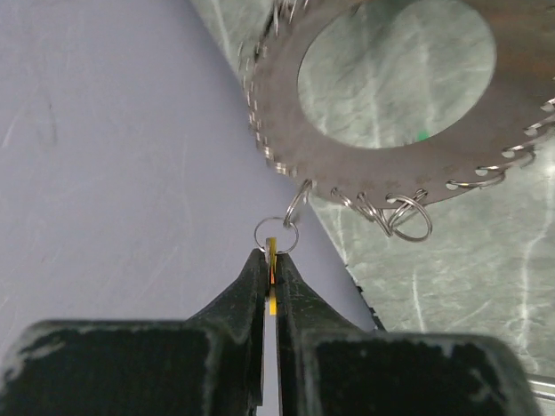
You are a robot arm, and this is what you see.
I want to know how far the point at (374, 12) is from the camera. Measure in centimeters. ~20.8 cm
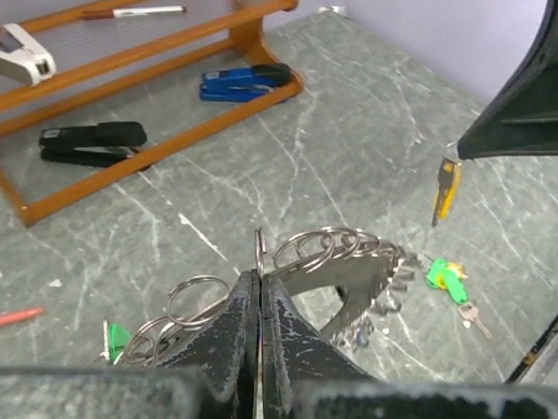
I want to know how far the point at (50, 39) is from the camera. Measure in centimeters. ~63.7 cm
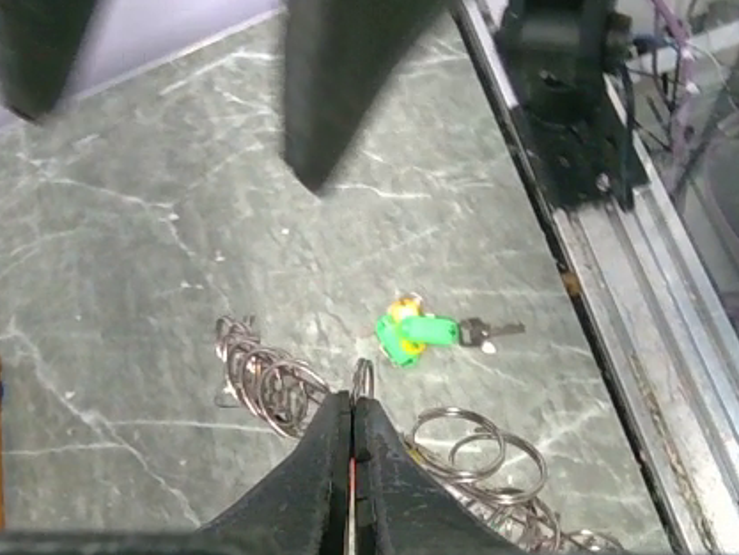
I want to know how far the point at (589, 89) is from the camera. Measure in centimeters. ~55.4 cm
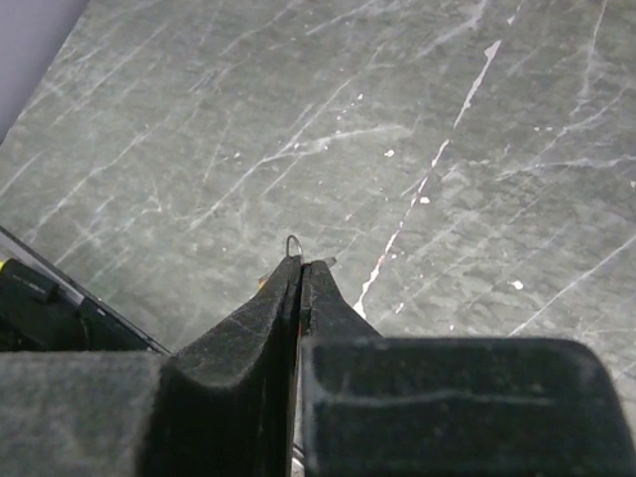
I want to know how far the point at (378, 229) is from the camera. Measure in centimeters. ~48.5 cm
